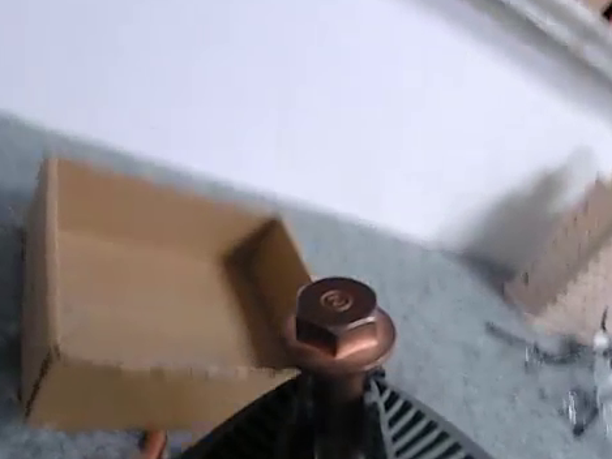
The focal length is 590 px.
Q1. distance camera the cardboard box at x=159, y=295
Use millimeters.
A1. around 355 millimeters

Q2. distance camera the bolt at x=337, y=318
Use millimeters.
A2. around 110 millimeters

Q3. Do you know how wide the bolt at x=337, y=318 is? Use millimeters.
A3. around 16 millimeters

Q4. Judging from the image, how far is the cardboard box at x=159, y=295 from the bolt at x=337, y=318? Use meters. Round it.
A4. around 0.27 meters

